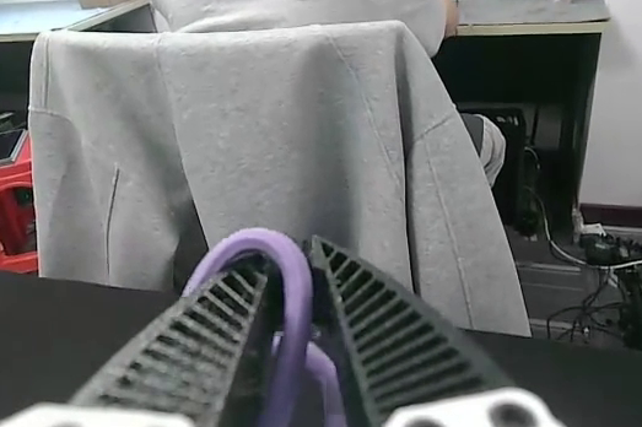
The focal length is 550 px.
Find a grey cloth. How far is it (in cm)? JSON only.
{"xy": [306, 131], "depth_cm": 60.8}
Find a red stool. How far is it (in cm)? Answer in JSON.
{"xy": [0, 220], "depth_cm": 145.6}
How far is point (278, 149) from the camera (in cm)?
61.0
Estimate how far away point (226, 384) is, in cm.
8.7
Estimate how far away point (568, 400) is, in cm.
41.7
